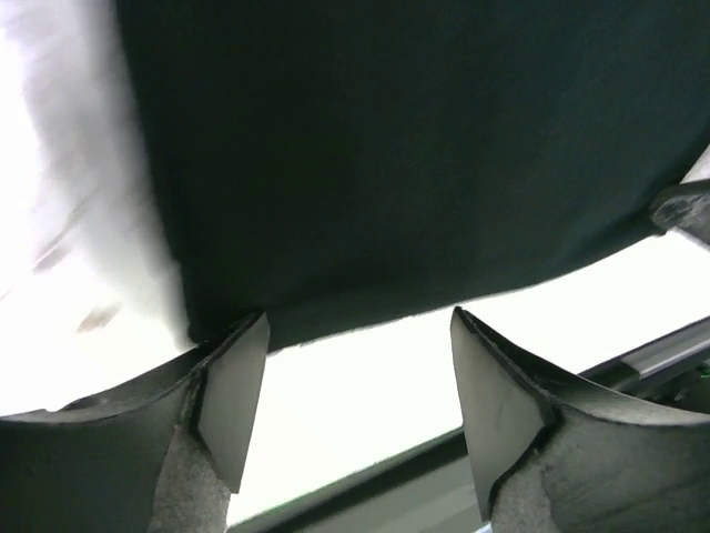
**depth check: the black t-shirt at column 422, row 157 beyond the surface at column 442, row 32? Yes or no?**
yes

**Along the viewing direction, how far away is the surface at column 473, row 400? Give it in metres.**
It's about 0.117 m away.

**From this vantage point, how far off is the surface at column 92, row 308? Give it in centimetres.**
That's 13.9 cm.

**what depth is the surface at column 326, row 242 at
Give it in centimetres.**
The camera is 16.2 cm from the surface at column 326, row 242.

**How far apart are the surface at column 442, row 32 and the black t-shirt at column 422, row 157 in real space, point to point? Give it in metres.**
Approximately 0.040 m.

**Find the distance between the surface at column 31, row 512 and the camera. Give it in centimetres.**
Close to 4.8 cm.

